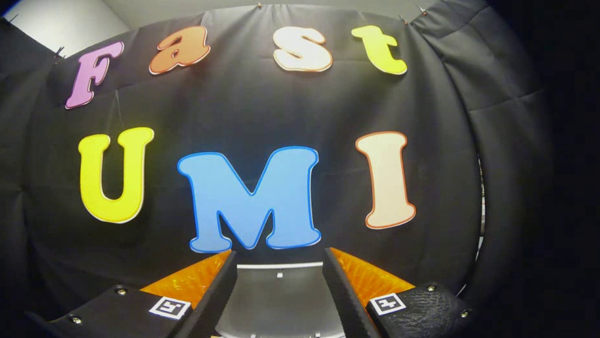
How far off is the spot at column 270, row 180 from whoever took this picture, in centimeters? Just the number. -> 47.8
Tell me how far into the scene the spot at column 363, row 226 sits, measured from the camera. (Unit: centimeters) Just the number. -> 50.9
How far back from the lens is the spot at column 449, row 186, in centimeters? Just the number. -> 54.6
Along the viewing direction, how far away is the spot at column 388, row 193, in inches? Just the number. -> 20.8
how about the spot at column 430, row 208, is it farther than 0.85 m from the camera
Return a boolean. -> false
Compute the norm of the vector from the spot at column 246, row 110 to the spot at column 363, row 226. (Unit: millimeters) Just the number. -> 457
